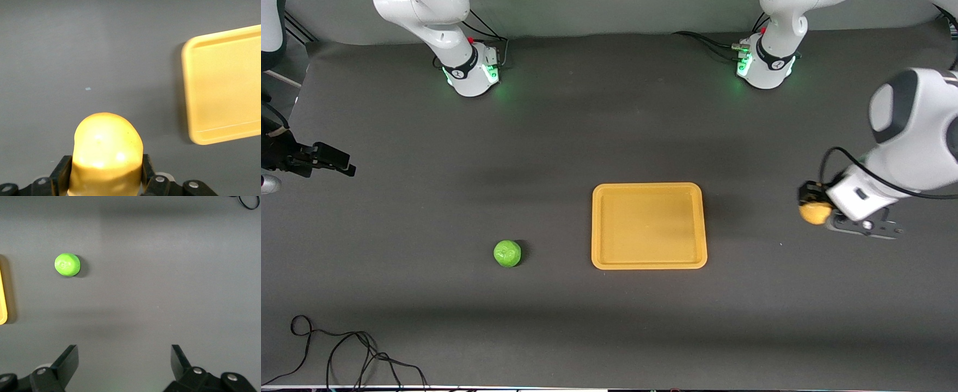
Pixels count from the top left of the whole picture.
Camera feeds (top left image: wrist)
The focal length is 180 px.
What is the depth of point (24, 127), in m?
0.454
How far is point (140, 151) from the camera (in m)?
0.148
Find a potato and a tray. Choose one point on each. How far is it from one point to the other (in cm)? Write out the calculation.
Potato: at (106, 163), depth ≈ 13.5 cm
Tray: at (227, 87), depth ≈ 44.3 cm
Offset across the image ≈ 29.4 cm
Depth offset = 44.3 − 13.5 = 30.8 cm
Straight-line distance = √(offset across the image² + depth offset²) = √(29.4² + 30.8²) = 42.6 cm
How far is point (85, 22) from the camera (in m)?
0.402
